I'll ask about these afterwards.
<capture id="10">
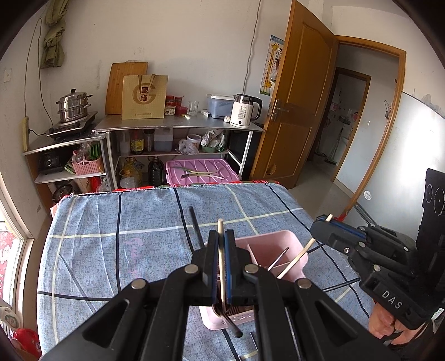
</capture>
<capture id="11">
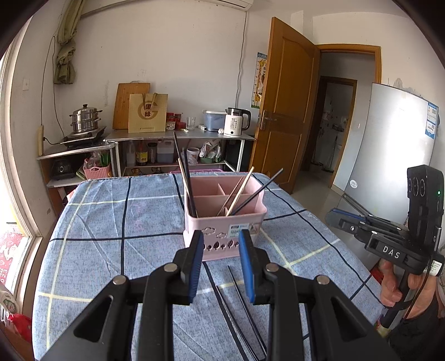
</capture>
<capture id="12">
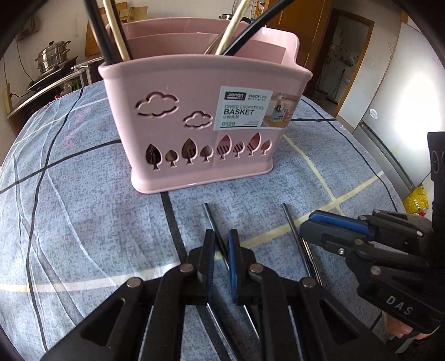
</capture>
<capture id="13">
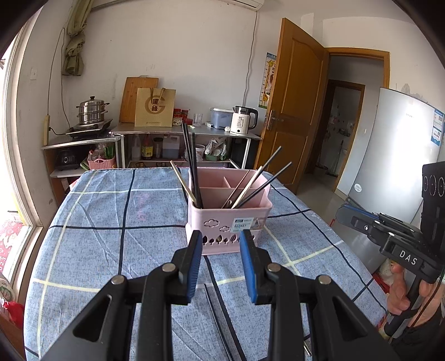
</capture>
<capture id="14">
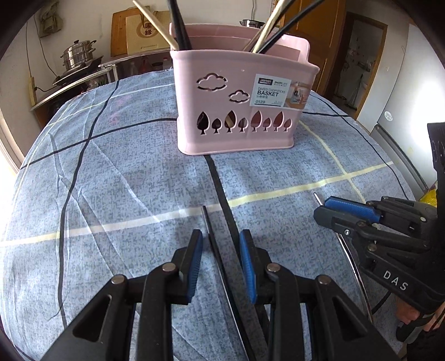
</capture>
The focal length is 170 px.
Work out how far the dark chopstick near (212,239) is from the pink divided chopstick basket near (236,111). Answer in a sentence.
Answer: I get 0.12 m.
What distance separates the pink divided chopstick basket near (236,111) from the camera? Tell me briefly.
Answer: 0.15 m from the camera.
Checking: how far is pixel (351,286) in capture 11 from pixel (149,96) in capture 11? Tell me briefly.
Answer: Roughly 1.52 m.
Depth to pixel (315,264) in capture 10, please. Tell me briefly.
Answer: Estimated at 0.36 m.
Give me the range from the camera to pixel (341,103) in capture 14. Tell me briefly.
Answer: Depth: 2.46 m.
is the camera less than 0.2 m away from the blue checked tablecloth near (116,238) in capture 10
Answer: nope
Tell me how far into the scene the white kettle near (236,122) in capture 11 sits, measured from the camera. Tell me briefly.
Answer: 1.28 m.
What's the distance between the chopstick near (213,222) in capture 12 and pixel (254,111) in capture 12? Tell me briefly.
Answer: Best guess: 0.09 m.
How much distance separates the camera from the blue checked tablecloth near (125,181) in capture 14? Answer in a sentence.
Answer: The camera is 0.15 m from the blue checked tablecloth near (125,181) in capture 14.
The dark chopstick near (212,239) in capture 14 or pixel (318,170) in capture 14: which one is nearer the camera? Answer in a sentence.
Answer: The dark chopstick near (212,239) in capture 14 sits closer.
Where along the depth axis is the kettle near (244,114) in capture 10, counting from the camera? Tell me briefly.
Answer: About 1.11 m from the camera.
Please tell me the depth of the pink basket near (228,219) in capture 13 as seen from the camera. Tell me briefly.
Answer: Estimated at 0.29 m.
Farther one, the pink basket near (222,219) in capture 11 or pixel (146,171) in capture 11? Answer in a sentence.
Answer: Pixel (146,171) in capture 11 lies farther out.
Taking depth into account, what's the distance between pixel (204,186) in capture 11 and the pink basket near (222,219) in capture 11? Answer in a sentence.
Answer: I'd say 0.09 m.
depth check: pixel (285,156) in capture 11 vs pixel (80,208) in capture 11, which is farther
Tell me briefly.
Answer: Pixel (285,156) in capture 11, by depth.
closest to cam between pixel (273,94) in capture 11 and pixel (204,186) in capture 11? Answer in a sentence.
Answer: It's pixel (204,186) in capture 11.
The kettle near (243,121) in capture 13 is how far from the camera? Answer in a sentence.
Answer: I'd estimate 1.27 m.
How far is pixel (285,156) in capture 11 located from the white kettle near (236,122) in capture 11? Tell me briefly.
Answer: Close to 0.75 m.
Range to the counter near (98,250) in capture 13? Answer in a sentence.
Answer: I'd estimate 0.26 m.
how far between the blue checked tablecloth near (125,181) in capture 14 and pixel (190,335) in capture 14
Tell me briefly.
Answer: 0.15 m or so.
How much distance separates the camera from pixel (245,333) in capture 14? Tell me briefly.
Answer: About 0.09 m.
